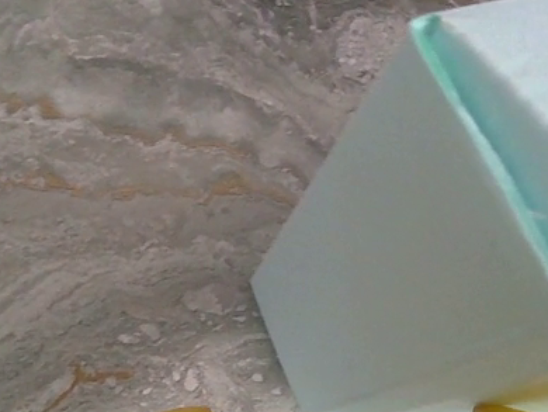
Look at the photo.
The range from the camera to the spot at pixel x=455, y=116 is 7 centimetres.
The distance between the camera and the spot at pixel x=389, y=145 comes out to 8 centimetres.
The Euclidean distance from the spot at pixel x=455, y=116 to the spot at pixel x=87, y=97 measures 11 centimetres.
The spot at pixel x=176, y=256 has a depth from the camera of 15 centimetres.
The spot at pixel x=540, y=400 lies at roughly 8 centimetres from the camera.
The spot at pixel x=337, y=9 has a depth from the camera of 19 centimetres.
